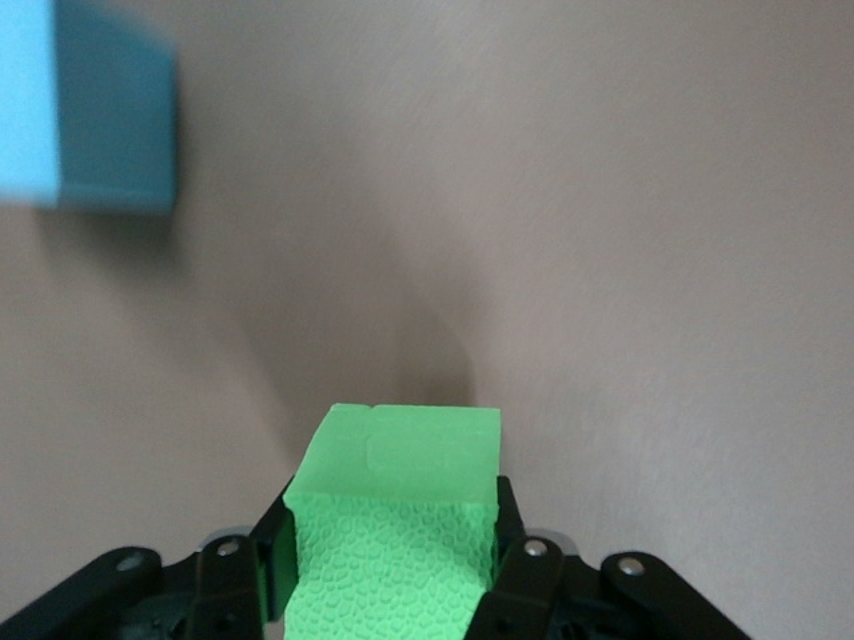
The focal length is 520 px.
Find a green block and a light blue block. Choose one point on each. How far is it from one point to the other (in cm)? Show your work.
Green block: pixel (392, 499), depth ≈ 13.8 cm
Light blue block: pixel (87, 80), depth ≈ 15.4 cm
Gap in the image plane ≈ 15.2 cm
Depth gap = 15.4 - 13.8 = 1.6 cm
Distance = sqrt(gap in the image plane^2 + depth gap^2) = sqrt(15.2^2 + 1.6^2) = 15.3 cm
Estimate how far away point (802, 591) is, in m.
0.208
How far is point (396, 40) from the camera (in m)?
0.188
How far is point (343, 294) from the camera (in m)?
0.204
